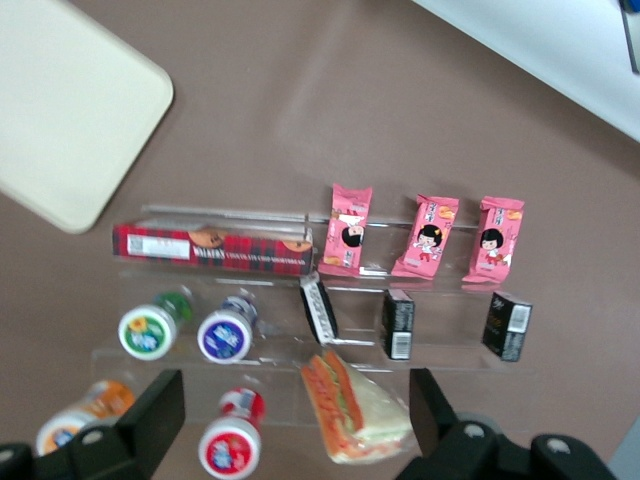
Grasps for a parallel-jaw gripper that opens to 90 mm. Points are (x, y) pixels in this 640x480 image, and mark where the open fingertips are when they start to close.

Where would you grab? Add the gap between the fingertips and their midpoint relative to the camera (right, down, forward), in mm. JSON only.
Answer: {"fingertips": [[373, 321], [415, 322]], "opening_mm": 52, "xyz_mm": [87, 101, 476]}

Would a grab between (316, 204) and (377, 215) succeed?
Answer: Yes

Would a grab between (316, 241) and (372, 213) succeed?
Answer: No

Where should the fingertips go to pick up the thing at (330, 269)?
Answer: [[323, 213], [367, 224]]

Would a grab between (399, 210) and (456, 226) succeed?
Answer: Yes

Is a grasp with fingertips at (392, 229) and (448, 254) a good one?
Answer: Yes

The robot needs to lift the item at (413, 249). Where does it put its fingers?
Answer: [[394, 228], [449, 246]]

